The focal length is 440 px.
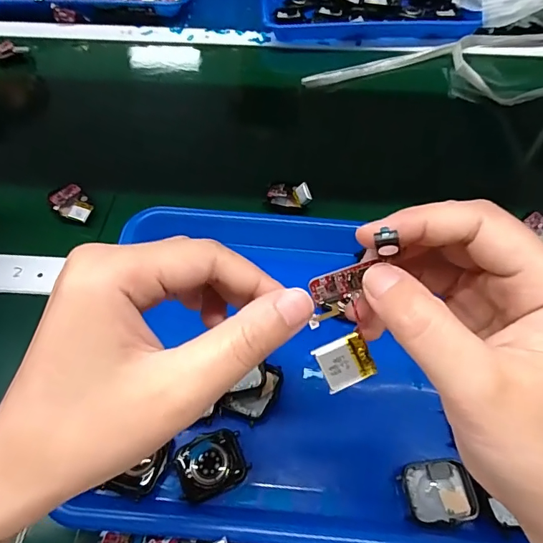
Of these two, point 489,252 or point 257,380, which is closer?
point 489,252

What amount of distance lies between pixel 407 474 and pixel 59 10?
0.762 metres

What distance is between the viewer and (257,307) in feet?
0.470

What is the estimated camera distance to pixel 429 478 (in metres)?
0.285

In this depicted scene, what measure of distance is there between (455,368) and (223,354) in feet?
0.241

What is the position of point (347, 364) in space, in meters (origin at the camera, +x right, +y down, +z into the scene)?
(0.030, 0.037, 0.173)

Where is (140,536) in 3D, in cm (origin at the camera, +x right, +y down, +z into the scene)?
(-8.1, 16.3, 26.7)

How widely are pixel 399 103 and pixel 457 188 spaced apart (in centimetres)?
86.1

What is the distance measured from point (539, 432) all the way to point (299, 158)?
1184mm

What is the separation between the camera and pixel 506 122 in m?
1.750

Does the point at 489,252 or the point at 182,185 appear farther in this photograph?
the point at 182,185

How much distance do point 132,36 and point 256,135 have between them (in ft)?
1.937

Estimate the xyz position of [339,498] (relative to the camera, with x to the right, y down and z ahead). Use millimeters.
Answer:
(44, 146, 280)

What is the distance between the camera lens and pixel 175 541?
0.269 metres

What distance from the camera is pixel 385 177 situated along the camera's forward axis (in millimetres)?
1336

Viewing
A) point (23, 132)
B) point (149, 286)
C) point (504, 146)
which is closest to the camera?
point (149, 286)

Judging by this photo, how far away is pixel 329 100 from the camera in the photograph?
1.191 meters

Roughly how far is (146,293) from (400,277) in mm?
87

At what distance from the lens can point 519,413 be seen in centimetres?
13.7

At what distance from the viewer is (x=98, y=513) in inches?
10.12

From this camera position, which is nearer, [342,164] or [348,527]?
[348,527]

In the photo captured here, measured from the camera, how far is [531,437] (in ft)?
0.452

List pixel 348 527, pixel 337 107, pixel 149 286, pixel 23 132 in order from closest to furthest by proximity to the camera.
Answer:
pixel 149 286 → pixel 348 527 → pixel 337 107 → pixel 23 132
